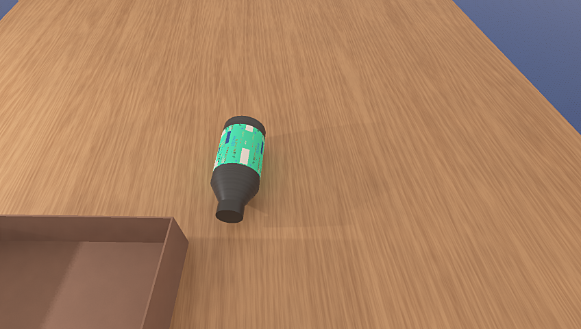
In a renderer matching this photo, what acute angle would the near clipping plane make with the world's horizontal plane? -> about 38 deg
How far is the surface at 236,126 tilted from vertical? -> about 78 deg
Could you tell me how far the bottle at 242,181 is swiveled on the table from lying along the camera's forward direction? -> about 1 deg
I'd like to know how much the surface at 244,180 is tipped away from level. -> about 45 deg
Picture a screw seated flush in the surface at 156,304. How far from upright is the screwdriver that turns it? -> about 90 deg
